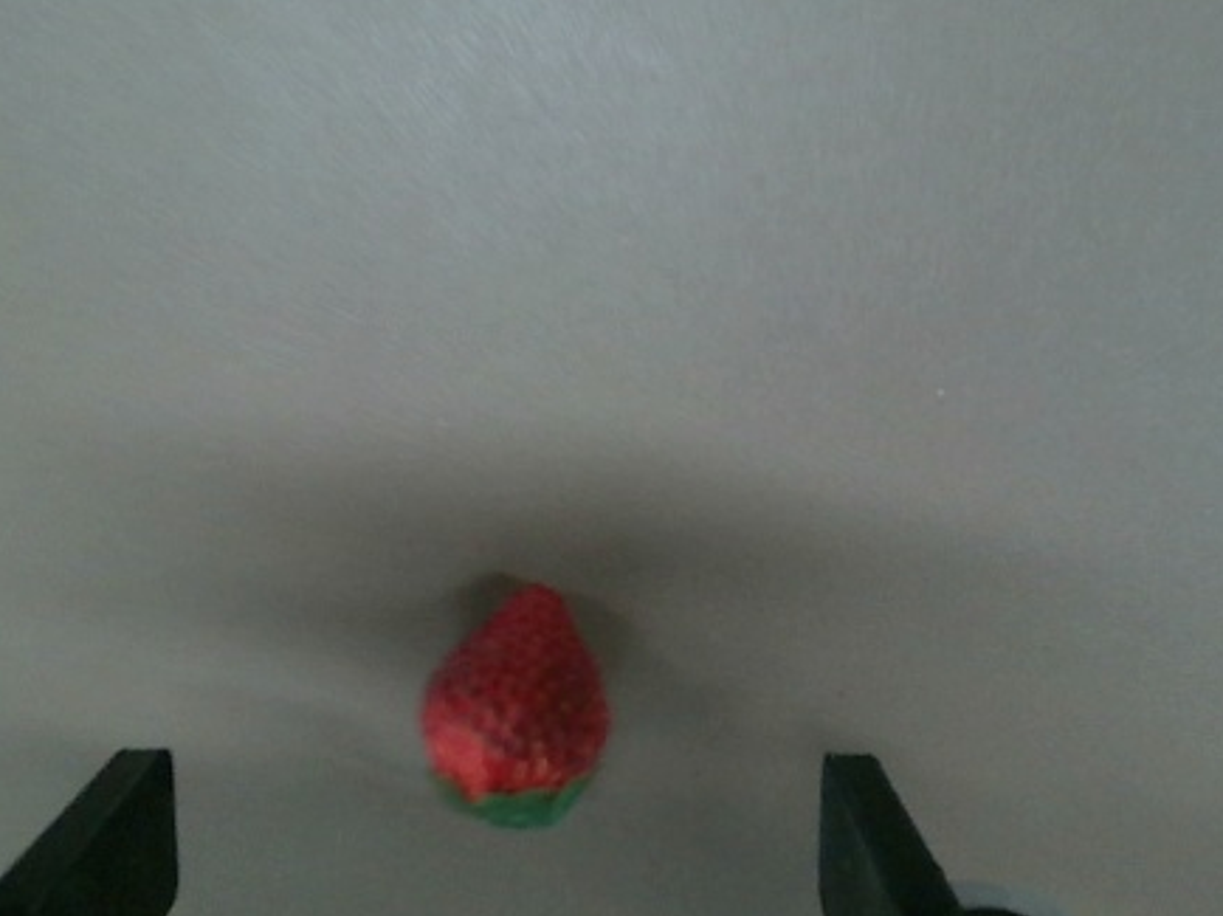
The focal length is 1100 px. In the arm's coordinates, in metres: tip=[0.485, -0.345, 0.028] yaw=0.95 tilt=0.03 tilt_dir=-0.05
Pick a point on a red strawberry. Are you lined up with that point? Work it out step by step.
Red strawberry: pixel (514, 703)
Where the gripper would land: (503, 753)
Gap right in the image ≈ 0.001 m
Gap up in the image ≈ 0.007 m
Image right, in the arm's axes = (cos(yaw), sin(yaw)) = (cos(0.95), sin(0.95)) = (0.582, 0.813)
Image up, in the arm's axes = (-sin(yaw), cos(yaw)) = (-0.813, 0.582)
Move = gap right · image right + gap up · image up = 0.001 · (0.582, 0.813) + 0.007 · (-0.813, 0.582) = (-0.005, 0.005) m
New position = tip + move = (0.485, -0.345) + (-0.005, 0.005) = (0.480, -0.340) m
Distance to move = √((-0.005)² + 0.005²) = 0.007 m
Lined up (within 0.02 m)? 0.007 < 0.02, so yes
